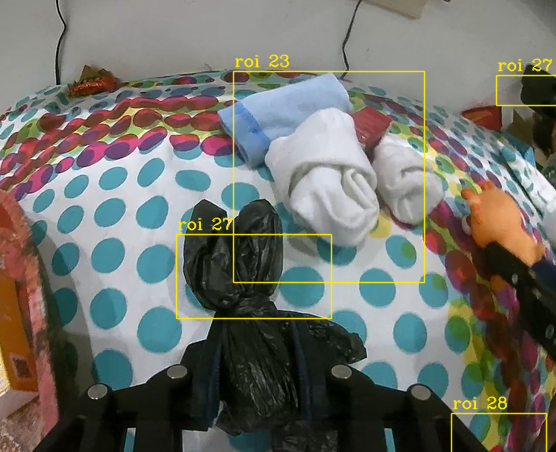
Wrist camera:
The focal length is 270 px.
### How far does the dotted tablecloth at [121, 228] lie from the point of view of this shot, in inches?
5.9 in

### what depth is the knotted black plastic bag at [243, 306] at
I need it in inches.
4.0 in

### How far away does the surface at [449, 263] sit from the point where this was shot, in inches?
6.4 in

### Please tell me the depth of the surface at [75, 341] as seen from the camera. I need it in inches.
4.2 in

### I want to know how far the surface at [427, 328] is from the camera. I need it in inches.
5.3 in

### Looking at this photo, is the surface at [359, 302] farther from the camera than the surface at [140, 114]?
No

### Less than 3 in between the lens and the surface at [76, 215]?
No

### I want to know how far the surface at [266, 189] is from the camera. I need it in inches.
7.1 in

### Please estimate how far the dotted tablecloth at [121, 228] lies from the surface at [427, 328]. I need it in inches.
7.9 in

